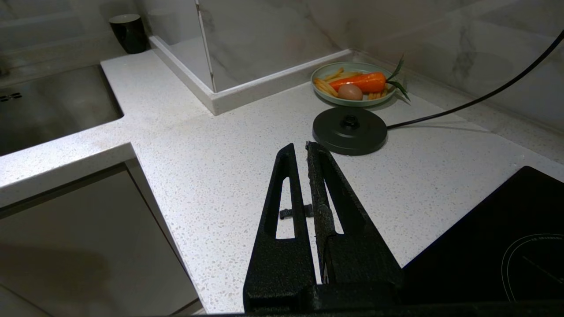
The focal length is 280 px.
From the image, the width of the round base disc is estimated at 139 millimeters.
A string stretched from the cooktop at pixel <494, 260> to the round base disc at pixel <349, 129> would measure 299 millimeters.
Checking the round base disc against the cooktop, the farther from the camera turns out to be the round base disc.
